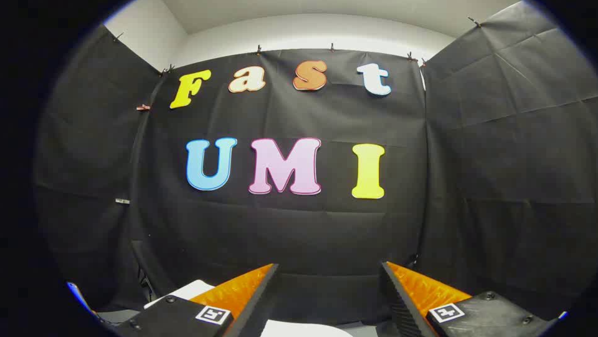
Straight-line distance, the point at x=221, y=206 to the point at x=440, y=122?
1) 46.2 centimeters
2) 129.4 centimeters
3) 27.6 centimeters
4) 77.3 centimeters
2

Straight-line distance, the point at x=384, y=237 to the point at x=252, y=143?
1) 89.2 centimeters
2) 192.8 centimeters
1

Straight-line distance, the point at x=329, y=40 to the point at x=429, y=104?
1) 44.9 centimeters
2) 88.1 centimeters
2

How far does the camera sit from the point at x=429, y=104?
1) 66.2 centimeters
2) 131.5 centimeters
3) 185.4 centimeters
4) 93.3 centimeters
4

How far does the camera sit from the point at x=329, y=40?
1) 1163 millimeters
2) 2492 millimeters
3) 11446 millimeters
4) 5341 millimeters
1

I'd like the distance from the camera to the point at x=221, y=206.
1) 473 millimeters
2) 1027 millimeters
2

